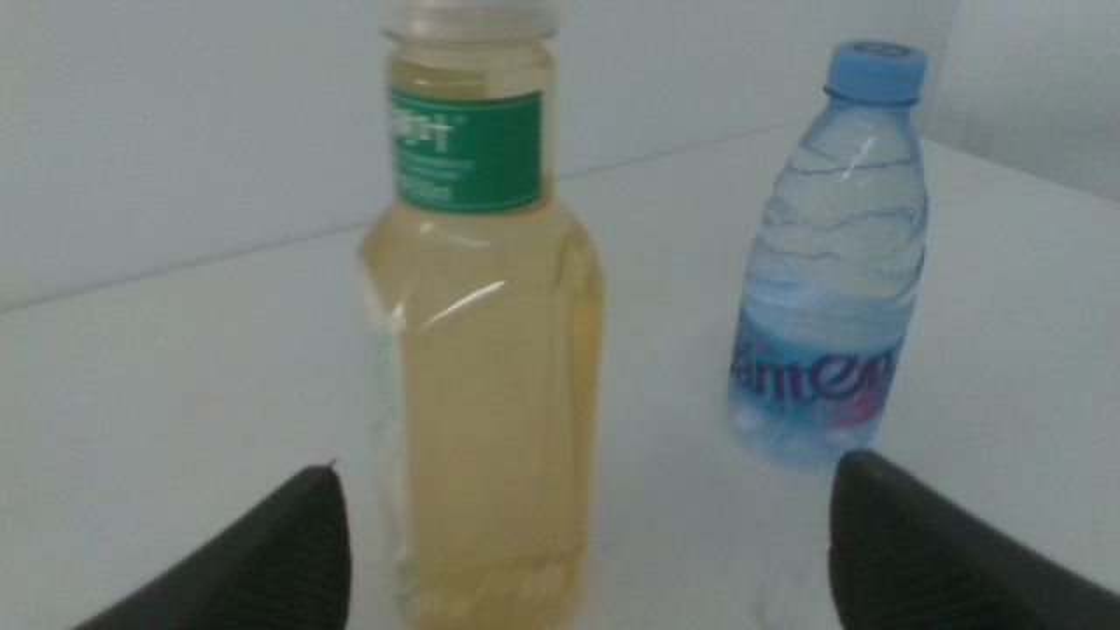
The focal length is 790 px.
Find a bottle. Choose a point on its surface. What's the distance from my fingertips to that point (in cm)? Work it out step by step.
Where the fingertips would meet: at (593, 509), depth ≈ 11.9 cm
Bottle: at (837, 251), depth ≈ 28.5 cm
Forward = object depth − fingertip depth = 28.5 − 11.9 = 16.6 cm
Right of the fingertips ≈ 9.3 cm
Down from the fingertips ≈ -5.3 cm
Straight-line distance = √(forward² + right² + down²) = √(16.6² + 9.3² + (-5.3)²) = 19.8 cm
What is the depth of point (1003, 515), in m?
0.30
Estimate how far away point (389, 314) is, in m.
0.20
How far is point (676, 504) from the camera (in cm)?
30.5
